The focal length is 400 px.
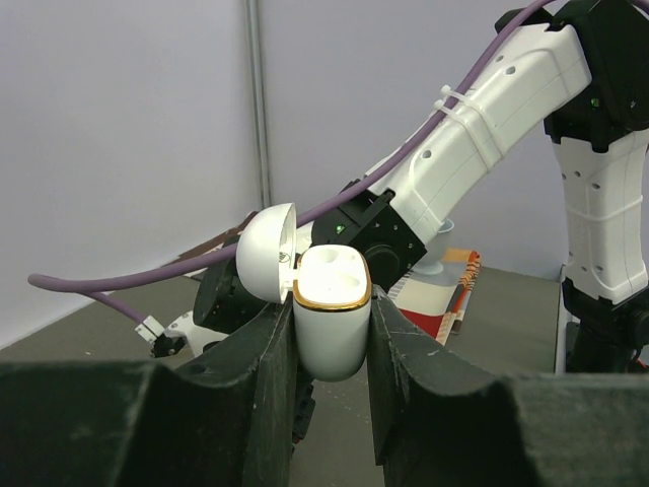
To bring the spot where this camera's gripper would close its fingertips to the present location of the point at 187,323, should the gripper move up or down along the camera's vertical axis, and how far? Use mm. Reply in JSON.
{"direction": "down", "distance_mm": 50}

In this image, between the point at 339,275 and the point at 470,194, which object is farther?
the point at 470,194

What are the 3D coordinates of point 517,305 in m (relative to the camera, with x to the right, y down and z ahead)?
(0.319, 0.105, 0.669)

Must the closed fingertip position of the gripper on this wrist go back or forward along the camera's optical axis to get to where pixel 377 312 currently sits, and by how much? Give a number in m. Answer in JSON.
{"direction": "back", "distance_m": 0.036}

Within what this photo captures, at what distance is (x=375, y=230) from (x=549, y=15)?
223 mm

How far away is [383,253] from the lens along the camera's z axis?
0.892 ft

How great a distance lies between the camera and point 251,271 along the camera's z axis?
0.12 meters

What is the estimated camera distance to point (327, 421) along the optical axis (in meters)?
0.46

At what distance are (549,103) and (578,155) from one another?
9.4 cm

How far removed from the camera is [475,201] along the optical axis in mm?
816

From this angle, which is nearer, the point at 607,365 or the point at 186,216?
the point at 607,365

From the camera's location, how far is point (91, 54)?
628 mm

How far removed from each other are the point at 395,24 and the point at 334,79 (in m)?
0.17

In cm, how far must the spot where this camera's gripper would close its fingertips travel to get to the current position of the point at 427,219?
16.3

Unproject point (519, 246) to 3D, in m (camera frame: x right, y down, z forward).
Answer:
(0.389, 0.004, 0.806)

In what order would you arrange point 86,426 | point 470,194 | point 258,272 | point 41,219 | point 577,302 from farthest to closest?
point 470,194 → point 41,219 → point 577,302 → point 258,272 → point 86,426

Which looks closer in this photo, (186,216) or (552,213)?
(552,213)

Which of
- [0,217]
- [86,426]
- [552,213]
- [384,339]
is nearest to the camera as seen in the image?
[86,426]

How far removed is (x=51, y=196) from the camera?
2.029 ft

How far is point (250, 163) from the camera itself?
3.341ft

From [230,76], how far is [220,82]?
0.04m

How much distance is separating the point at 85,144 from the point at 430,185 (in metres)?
0.61

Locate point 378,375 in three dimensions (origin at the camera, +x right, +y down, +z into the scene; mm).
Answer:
(11, 29, 87)

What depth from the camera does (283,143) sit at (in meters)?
1.00

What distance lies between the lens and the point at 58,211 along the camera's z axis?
0.63 metres

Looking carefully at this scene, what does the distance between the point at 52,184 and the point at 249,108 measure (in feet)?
1.62

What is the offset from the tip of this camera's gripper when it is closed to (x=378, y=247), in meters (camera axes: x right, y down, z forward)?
(0.033, -0.017, 0.127)
